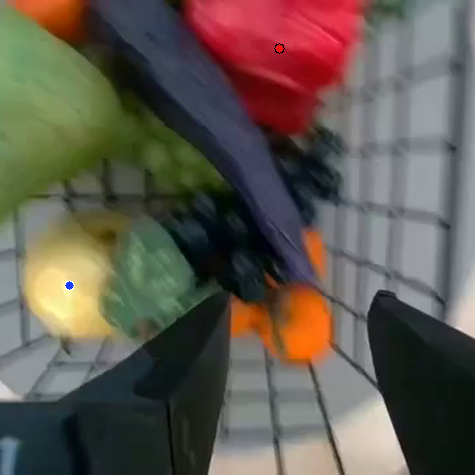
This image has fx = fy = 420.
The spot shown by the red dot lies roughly 13 centimetres from the fingertips.
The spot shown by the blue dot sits 20 centimetres from the camera.
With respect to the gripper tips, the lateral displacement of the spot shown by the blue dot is 10 centimetres to the left.
